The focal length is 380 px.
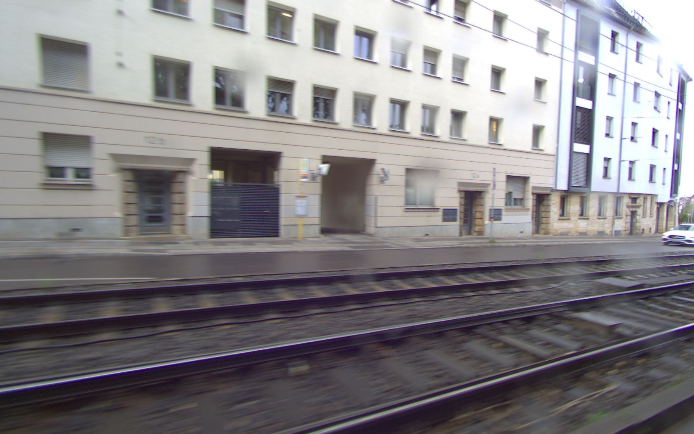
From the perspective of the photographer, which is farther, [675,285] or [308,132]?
[308,132]

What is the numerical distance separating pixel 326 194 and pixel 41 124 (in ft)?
48.7

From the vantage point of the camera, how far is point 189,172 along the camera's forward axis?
48.0 feet

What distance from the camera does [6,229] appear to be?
12094 mm

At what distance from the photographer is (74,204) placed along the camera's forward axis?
12880mm

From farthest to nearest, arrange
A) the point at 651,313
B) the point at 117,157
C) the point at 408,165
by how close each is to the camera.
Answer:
the point at 408,165 → the point at 117,157 → the point at 651,313

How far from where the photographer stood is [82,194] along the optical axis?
510 inches

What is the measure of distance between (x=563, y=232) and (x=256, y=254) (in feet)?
75.3

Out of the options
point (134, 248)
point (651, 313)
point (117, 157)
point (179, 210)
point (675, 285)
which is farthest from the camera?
point (179, 210)

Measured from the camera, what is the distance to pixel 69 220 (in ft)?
42.2

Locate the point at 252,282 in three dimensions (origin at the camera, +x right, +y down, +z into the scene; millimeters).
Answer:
(-1713, 1151, 6965)

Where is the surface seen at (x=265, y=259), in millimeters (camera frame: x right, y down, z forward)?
(-2279, 1135, 10742)

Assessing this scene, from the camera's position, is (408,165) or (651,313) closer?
(651,313)

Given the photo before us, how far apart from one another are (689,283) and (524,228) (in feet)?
55.4

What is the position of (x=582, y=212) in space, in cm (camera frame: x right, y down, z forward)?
(1774, -31, 2836)

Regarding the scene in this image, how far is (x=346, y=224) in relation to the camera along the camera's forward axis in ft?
73.5

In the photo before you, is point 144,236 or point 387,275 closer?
point 387,275

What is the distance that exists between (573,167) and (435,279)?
2449 centimetres

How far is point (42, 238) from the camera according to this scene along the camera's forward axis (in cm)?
1208

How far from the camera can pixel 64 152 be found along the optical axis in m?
13.0

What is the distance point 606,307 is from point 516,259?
519cm

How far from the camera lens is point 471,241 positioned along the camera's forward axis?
1835cm

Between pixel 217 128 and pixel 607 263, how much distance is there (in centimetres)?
1446
